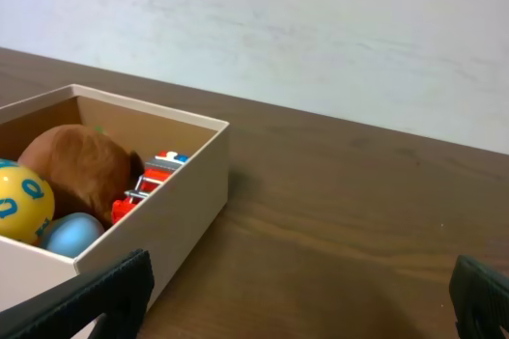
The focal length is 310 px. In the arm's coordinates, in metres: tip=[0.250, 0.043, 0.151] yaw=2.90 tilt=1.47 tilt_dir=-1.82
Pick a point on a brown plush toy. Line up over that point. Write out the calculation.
Brown plush toy: at (85, 165)
Going straight down, the gripper lands: below the picture
Gap right in the picture: about -0.173 m
Gap up in the picture: about 0.160 m
Picture right, in the arm's axes = (cos(yaw), sin(yaw)) = (cos(2.90), sin(2.90)) = (-0.971, 0.239)
Picture up, in the arm's axes = (-sin(yaw), cos(yaw)) = (-0.239, -0.971)
Move = gap right * picture right + gap up * picture up = -0.173 * (-0.971, 0.239) + 0.160 * (-0.239, -0.971) = (0.130, -0.197) m
New position = tip + move = (0.250, 0.043) + (0.130, -0.197) = (0.380, -0.154) m
Distance to move = sqrt(0.130^2 + (-0.197)^2) = 0.236 m
Lined up before the move (within 0.02 m)? 0.236 >= 0.02, so no
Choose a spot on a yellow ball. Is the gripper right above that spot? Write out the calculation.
Yellow ball: at (21, 192)
Going straight down, the gripper lands: below the picture
Gap right in the picture: about -0.176 m
Gap up in the picture: about 0.101 m
Picture right, in the arm's axes = (cos(yaw), sin(yaw)) = (cos(2.90), sin(2.90)) = (-0.971, 0.239)
Picture up, in the arm's axes = (-sin(yaw), cos(yaw)) = (-0.239, -0.971)
Move = gap right * picture right + gap up * picture up = -0.176 * (-0.971, 0.239) + 0.101 * (-0.239, -0.971) = (0.147, -0.140) m
New position = tip + move = (0.250, 0.043) + (0.147, -0.140) = (0.397, -0.097) m
Distance to move = sqrt(0.147^2 + (-0.140)^2) = 0.203 m
Lined up (within 0.02 m)? 0.203 >= 0.02, so no
